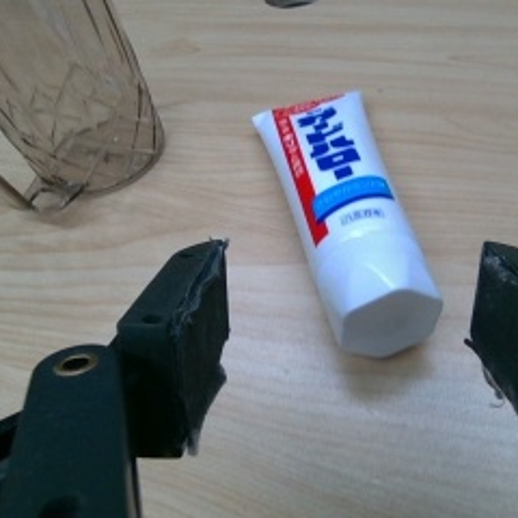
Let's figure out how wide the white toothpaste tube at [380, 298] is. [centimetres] 3.7cm
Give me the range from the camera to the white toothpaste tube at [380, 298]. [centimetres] 14.2cm
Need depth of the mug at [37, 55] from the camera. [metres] 0.185m
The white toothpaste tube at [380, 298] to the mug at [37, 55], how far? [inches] 6.5in
